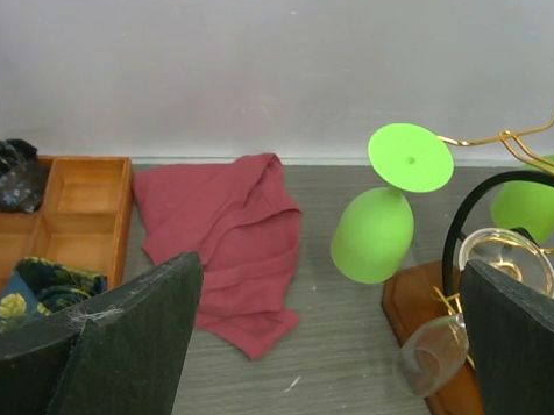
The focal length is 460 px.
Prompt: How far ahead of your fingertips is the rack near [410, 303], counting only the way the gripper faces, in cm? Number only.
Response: 19.5

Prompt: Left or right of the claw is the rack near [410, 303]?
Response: right

